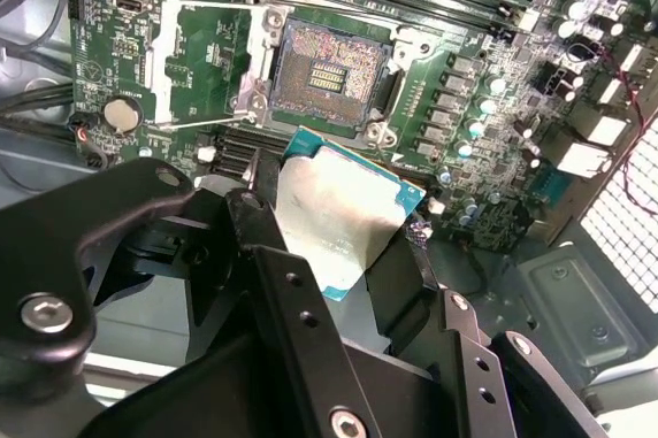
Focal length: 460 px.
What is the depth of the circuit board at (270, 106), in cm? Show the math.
Real size: about 31.5 cm
Endpoints: (76, 106), (626, 106)
Apparent size = 626 - 76 = 550 px
Distance from the camera = focal length * real size / apparent size = 460 * 31.5 / 550 = 26.3 cm
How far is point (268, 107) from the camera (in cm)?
26.6
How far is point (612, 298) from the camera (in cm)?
23.0
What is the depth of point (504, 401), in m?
0.085
